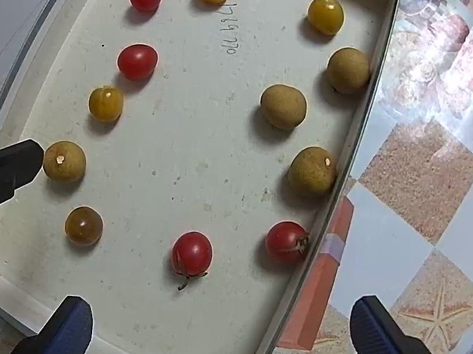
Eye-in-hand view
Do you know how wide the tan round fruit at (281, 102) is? 26 mm
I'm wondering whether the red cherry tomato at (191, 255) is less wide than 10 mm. No
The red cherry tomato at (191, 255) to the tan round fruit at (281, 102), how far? 93 mm
